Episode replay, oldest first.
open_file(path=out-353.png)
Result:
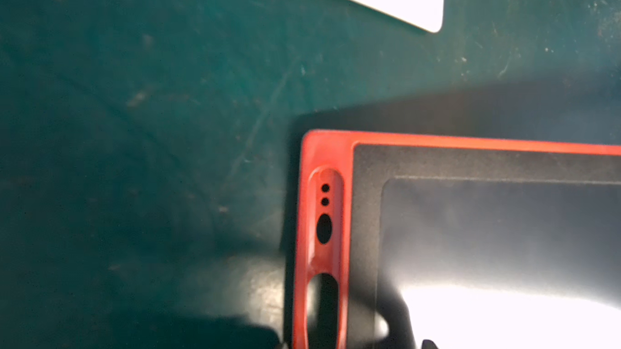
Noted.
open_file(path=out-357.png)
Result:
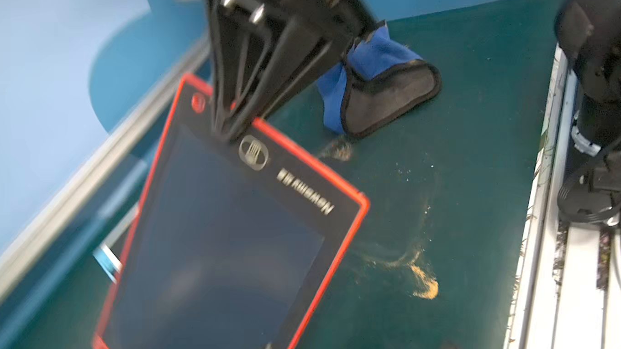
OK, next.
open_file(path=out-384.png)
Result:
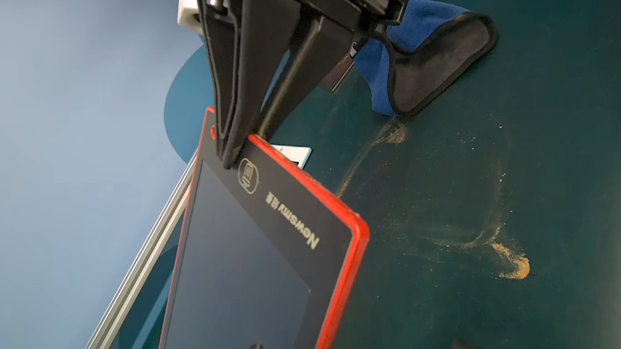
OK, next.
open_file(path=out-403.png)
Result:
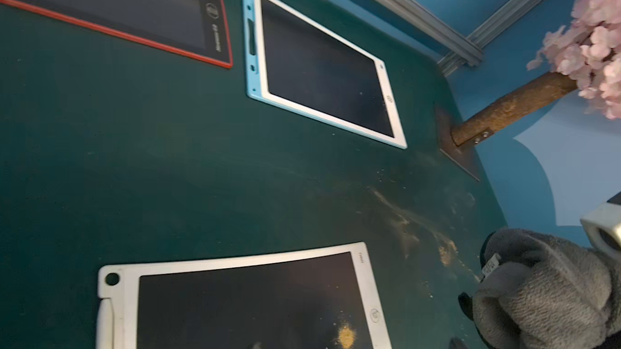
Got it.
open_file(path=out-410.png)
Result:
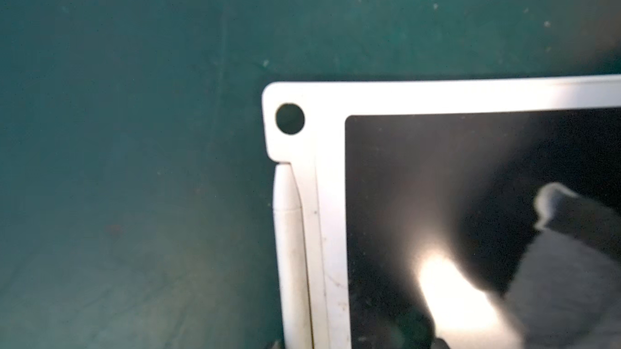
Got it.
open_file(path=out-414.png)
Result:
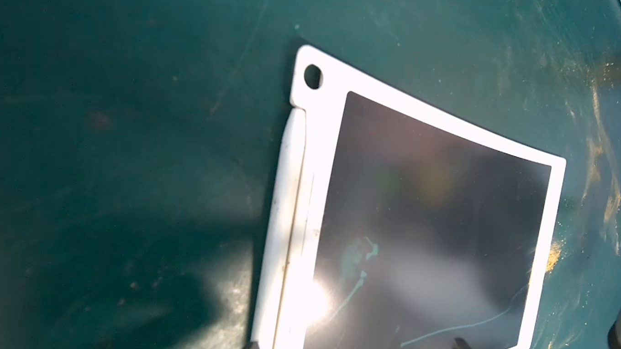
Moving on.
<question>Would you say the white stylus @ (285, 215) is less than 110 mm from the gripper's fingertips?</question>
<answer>yes</answer>
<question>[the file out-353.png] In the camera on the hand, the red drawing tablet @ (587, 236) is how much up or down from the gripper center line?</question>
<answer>up: 17 mm</answer>
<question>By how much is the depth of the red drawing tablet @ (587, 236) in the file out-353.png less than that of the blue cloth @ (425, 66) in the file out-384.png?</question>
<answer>282 mm</answer>
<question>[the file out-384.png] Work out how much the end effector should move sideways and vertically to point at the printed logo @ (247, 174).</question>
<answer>left: 48 mm / up: 26 mm</answer>
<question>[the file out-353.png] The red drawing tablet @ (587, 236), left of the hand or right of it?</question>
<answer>right</answer>
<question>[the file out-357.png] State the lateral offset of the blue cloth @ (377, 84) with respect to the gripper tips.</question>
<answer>right: 31 mm</answer>
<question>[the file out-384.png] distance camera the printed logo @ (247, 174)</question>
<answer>134 mm</answer>
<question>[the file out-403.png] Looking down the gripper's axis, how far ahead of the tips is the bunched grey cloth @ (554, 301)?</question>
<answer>70 mm</answer>
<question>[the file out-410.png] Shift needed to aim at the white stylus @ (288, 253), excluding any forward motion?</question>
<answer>left: 20 mm / up: 27 mm</answer>
